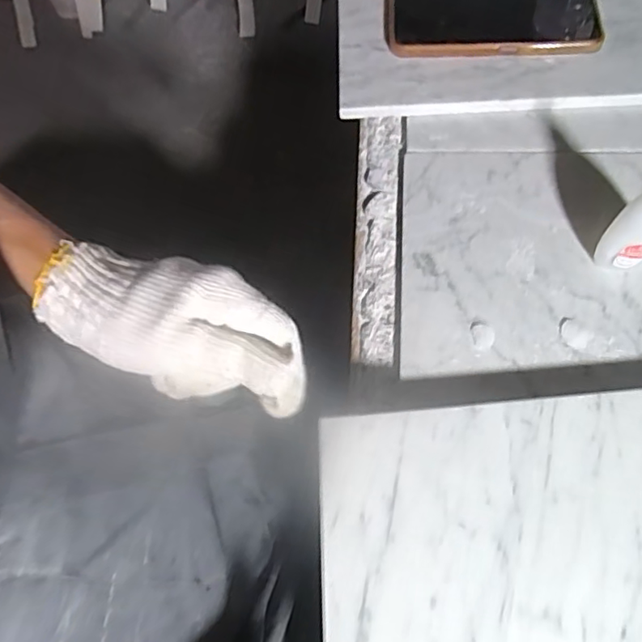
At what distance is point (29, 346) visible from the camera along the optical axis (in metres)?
0.321

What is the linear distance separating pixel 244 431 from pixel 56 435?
15.6 cm

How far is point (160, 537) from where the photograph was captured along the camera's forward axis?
0.329m

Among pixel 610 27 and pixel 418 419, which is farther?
pixel 610 27

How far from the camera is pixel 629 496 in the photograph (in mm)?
276

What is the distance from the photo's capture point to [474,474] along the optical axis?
29.2 cm

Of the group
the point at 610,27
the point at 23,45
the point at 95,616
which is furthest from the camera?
the point at 23,45

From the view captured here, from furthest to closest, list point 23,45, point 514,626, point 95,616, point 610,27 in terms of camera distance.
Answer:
point 23,45
point 610,27
point 95,616
point 514,626

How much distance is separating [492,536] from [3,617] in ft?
0.701

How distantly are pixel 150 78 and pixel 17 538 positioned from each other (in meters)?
1.566

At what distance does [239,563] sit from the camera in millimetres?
380

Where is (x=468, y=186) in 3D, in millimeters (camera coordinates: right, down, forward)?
(106, -96, 388)

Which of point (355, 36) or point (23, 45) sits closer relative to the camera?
point (355, 36)

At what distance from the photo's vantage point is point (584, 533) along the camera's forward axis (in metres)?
0.272

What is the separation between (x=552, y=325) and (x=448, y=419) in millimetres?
97

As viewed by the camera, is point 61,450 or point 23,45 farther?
point 23,45

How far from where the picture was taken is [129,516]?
31.5 cm

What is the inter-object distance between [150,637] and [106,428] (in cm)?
10.8

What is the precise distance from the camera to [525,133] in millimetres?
402

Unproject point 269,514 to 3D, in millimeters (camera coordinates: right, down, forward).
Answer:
(-33, 140, 429)

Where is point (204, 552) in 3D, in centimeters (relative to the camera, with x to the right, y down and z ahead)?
(-6.5, 13.6, 35.5)

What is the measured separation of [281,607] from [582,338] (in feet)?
0.874

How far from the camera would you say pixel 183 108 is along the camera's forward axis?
62.03 inches
